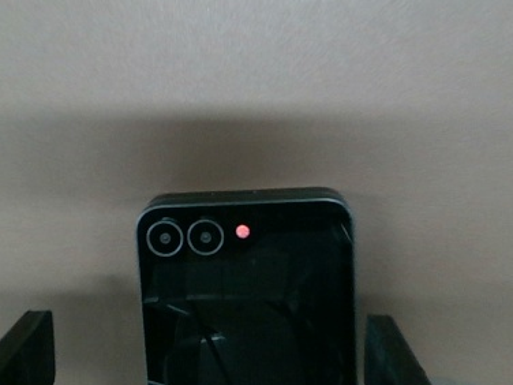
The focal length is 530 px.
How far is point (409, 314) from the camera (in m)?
0.19
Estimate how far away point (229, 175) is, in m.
0.18
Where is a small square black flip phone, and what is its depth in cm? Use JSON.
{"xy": [247, 287], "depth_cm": 16.3}
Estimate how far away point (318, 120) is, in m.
0.18
